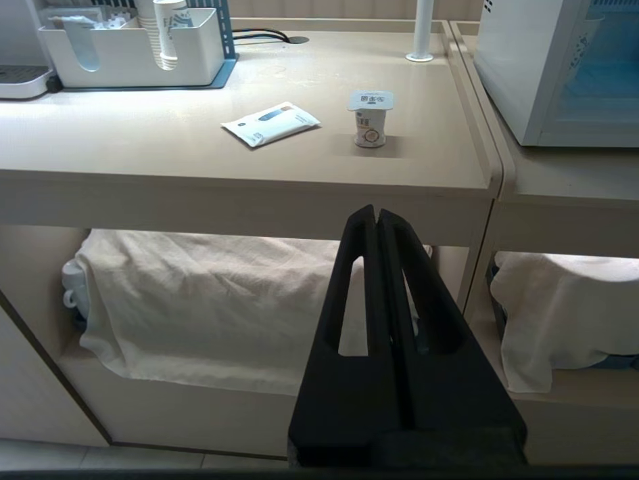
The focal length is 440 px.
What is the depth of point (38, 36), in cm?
75.6
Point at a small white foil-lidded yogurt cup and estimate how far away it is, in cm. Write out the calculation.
Pixel: (369, 103)
Endpoints: (370, 91), (370, 147)
Apparent size = 147 - 91 = 56 px
True size ≈ 7.8 cm
Distance = focal length * true size / apparent size = 440 * 7.8 / 56 = 61.3 cm
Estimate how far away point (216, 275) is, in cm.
89.8
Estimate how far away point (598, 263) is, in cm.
80.3
